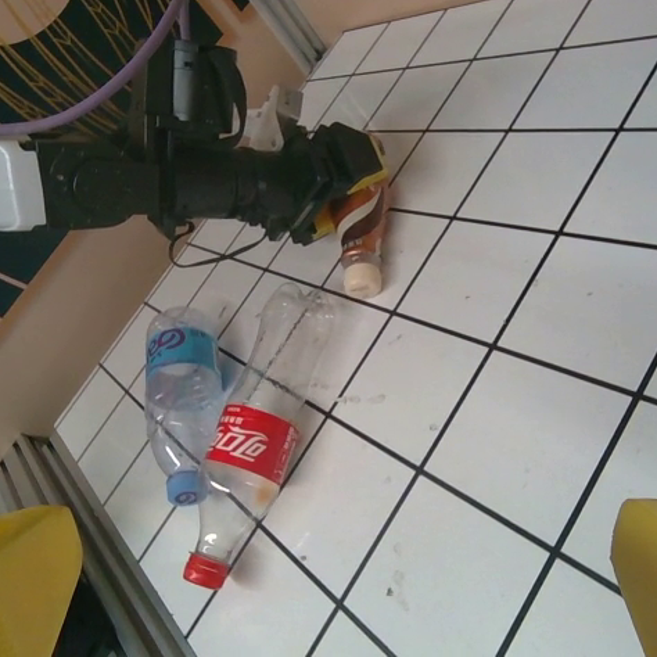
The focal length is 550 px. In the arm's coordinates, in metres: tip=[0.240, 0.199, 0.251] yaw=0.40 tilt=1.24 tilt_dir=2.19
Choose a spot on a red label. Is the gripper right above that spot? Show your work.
Red label: at (254, 441)
Going straight down, the gripper lands: below the picture
Error right in the picture ≈ -0.196 m
Error up in the picture ≈ 0.168 m
Picture right, in the arm's axes = (cos(yaw), sin(yaw)) = (cos(0.40), sin(0.40)) = (0.921, 0.389)
Picture up, in the arm's axes = (-sin(yaw), cos(yaw)) = (-0.389, 0.921)
Move = error right × picture right + error up × picture up = -0.196 × (0.921, 0.389) + 0.168 × (-0.389, 0.921) = (-0.246, 0.078) m
Goal = tip + move = (0.240, 0.199) + (-0.246, 0.078) = (-0.006, 0.277) m
Distance to move = √((-0.246)² + 0.078²) = 0.258 m
Lined up (within 0.02 m)? 0.258 ≥ 0.02, so no
